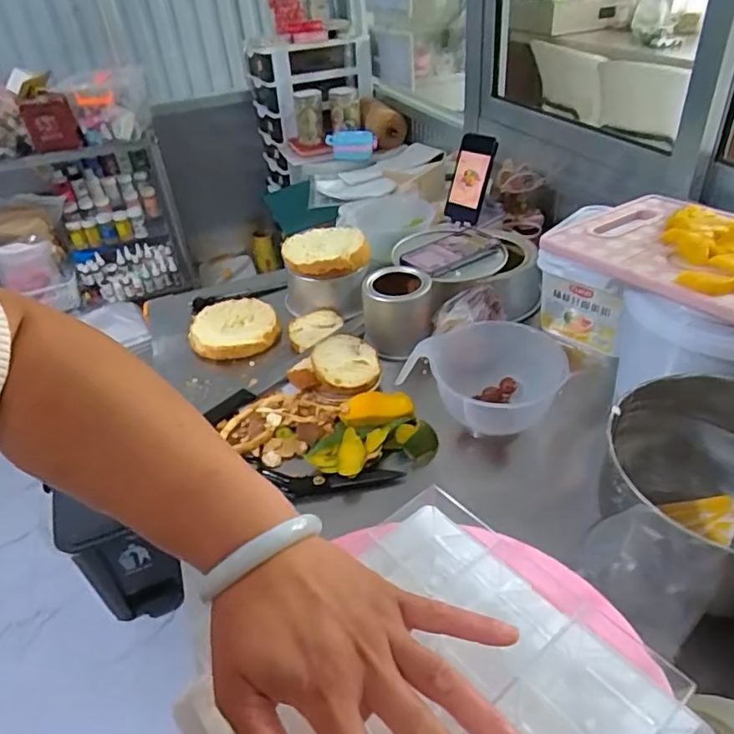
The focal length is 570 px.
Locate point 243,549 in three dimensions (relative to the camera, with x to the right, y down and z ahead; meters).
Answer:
(-0.064, 0.094, 0.294)

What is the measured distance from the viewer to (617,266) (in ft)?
1.939

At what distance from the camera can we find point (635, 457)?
0.624m

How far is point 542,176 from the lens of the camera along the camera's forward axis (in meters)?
1.111

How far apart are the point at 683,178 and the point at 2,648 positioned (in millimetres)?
1672

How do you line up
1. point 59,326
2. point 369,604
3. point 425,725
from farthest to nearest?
1. point 59,326
2. point 369,604
3. point 425,725

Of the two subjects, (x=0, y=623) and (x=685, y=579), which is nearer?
(x=685, y=579)

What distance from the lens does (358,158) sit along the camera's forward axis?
1.507 metres

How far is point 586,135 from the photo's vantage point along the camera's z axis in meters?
1.035

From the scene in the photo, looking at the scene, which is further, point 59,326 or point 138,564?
point 138,564

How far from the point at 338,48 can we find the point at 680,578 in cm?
161.6

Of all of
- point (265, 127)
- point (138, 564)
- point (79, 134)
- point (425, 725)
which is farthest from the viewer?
point (265, 127)

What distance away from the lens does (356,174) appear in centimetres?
145.9

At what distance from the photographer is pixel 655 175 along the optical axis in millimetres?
938

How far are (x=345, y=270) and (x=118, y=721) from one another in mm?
1040

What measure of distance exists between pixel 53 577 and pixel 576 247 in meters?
1.413

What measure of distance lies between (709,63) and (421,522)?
2.282 ft

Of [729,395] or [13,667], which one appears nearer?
[729,395]

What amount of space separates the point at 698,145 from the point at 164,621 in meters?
1.386

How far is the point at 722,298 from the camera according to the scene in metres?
0.526

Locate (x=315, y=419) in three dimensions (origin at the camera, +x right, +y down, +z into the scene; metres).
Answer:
(-0.065, 0.066, 0.724)

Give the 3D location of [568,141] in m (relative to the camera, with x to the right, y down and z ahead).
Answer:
(0.376, -0.422, 1.068)

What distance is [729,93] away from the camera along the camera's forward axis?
0.742 meters
